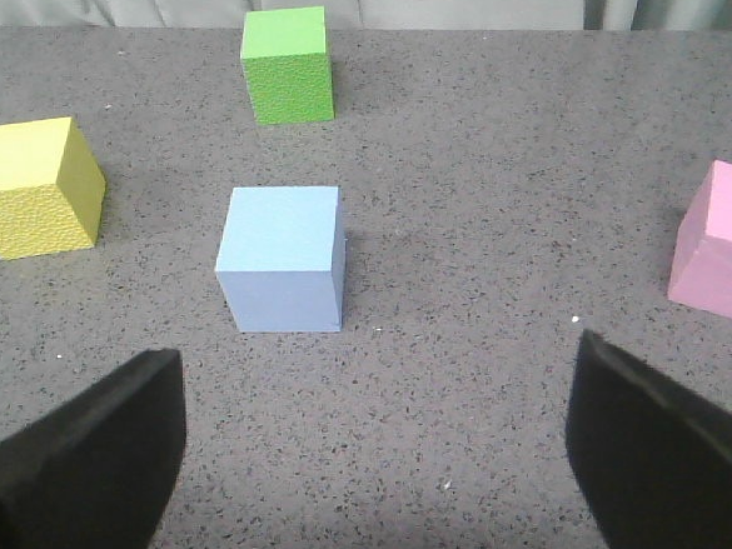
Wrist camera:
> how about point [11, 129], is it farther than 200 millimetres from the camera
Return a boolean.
True
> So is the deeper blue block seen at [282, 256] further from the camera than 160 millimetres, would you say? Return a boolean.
True
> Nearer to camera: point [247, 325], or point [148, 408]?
Point [148, 408]
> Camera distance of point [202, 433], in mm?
327 millimetres
